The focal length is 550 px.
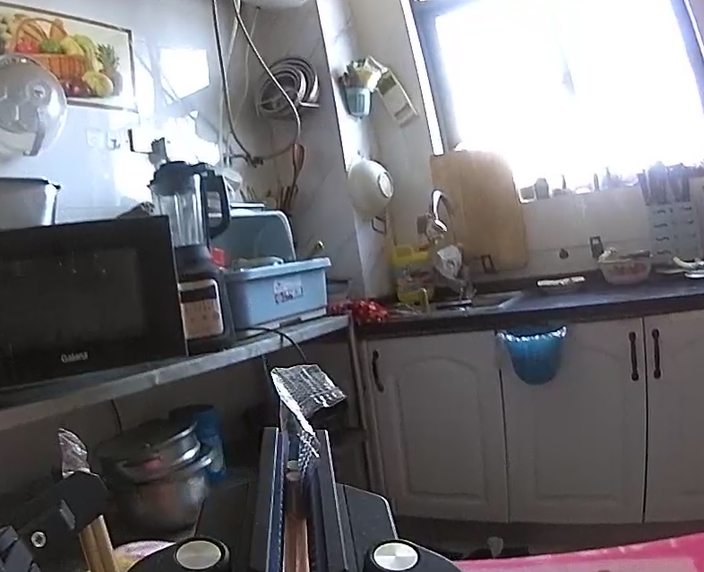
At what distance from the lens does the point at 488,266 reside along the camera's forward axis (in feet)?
6.465

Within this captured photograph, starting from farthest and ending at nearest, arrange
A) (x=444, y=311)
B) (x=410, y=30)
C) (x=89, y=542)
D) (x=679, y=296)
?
(x=410, y=30) > (x=444, y=311) > (x=679, y=296) > (x=89, y=542)

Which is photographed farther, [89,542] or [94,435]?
[94,435]

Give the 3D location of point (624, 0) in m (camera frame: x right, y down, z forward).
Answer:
(1.087, -1.110, 1.745)

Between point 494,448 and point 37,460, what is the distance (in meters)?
1.207

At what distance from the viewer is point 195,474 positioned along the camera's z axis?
1036 mm

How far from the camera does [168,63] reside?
1.613m

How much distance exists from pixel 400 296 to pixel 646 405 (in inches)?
39.71

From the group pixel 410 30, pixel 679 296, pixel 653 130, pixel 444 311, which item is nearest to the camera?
pixel 679 296

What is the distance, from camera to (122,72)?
4.742ft

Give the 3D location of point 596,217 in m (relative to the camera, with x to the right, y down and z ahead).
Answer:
(0.872, -0.245, 1.809)

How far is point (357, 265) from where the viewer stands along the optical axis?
6.363 feet

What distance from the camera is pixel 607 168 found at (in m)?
1.807

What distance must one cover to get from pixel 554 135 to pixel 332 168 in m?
0.856

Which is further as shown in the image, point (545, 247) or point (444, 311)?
point (545, 247)

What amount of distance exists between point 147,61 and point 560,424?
1.618 m

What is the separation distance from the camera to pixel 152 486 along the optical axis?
0.972m

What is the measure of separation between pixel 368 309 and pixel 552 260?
752 millimetres

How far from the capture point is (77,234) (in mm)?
824

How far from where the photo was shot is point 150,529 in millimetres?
976

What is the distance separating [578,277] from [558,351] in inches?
23.09

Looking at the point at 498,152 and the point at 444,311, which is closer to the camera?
the point at 444,311

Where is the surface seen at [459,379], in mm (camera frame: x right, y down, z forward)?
(304, 259, 1519)
